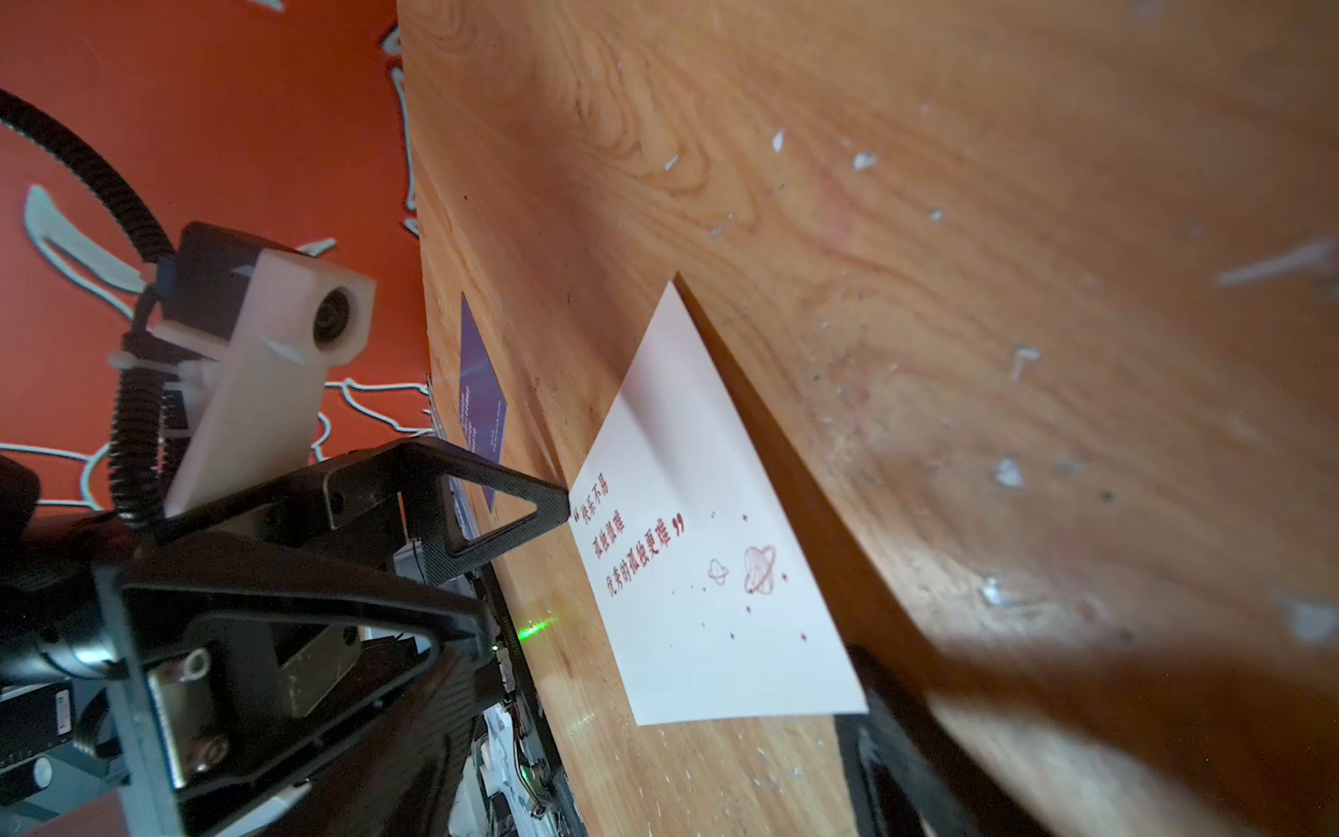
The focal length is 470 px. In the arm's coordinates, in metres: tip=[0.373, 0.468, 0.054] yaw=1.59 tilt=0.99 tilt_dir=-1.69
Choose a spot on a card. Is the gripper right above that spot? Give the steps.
Card: at (713, 612)
Where the gripper would land: (775, 610)
Error right in the picture ≈ -0.022 m
Error up in the picture ≈ -0.018 m
Picture right, in the arm's axes = (cos(yaw), sin(yaw)) = (cos(1.59), sin(1.59)) = (-0.019, 1.000)
Picture up, in the arm's axes = (-sin(yaw), cos(yaw)) = (-1.000, -0.019)
Move = error right × picture right + error up × picture up = -0.022 × (-0.019, 1.000) + (-0.018) × (-1.000, -0.019) = (0.018, -0.022) m
New position = tip + move = (0.373, 0.468) + (0.018, -0.022) = (0.391, 0.446) m
Distance to move = √(0.018² + (-0.022)²) = 0.028 m
Lined up (within 0.02 m)? 0.028 ≥ 0.02, so no
